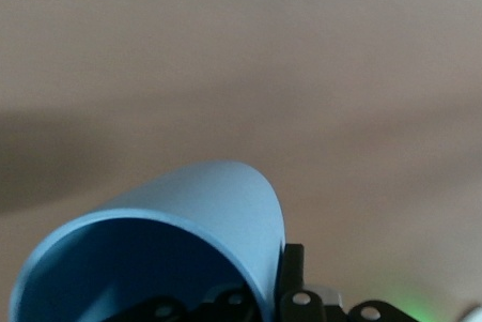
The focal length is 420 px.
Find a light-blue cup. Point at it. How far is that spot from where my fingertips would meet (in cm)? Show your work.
Where the fingertips would meet: at (278, 284), depth ≈ 16.4 cm
Light-blue cup: at (200, 229), depth ≈ 11.4 cm
Ahead = object depth - fingertip depth = 11.4 - 16.4 = -5.0 cm
Right of the fingertips ≈ -1.9 cm
Down from the fingertips ≈ -3.4 cm
Total distance = √(ahead² + right² + down²) = √((-5.0)² + (-1.9)² + (-3.4)²) = 6.3 cm
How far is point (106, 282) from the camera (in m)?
0.16
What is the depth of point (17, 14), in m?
0.25
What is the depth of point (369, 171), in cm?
47.9
